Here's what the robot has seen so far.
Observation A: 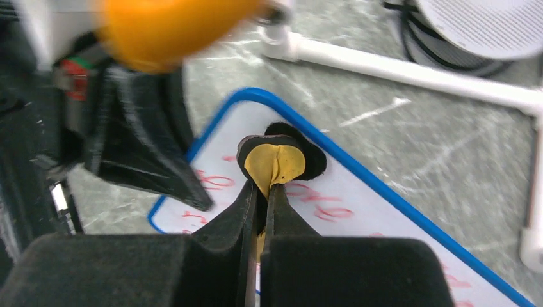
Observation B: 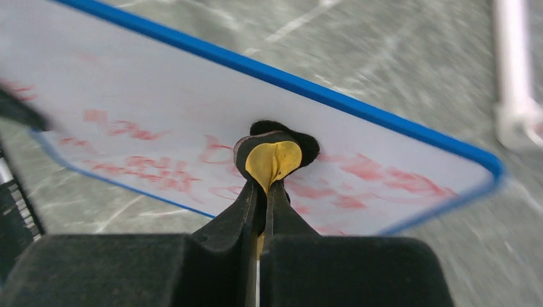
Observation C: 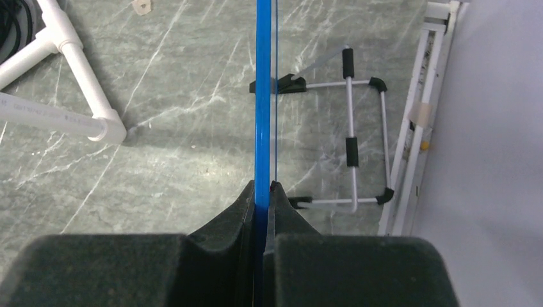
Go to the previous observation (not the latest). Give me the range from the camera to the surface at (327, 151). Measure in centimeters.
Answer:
Around 15.4 cm
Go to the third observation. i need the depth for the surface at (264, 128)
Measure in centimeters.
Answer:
Around 10.9 cm
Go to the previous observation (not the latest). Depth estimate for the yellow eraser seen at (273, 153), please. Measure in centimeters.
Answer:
Around 13.4 cm
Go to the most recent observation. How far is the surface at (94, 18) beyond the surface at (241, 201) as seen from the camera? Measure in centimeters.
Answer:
Around 33.8 cm
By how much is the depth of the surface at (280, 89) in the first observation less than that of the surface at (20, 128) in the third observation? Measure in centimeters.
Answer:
9.5 cm
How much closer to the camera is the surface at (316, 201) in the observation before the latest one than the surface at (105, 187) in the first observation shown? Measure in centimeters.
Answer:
13.0 cm
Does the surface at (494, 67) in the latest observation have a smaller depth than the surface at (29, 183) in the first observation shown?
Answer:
Yep
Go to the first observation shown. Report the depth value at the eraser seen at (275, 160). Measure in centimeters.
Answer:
Around 13.3 cm
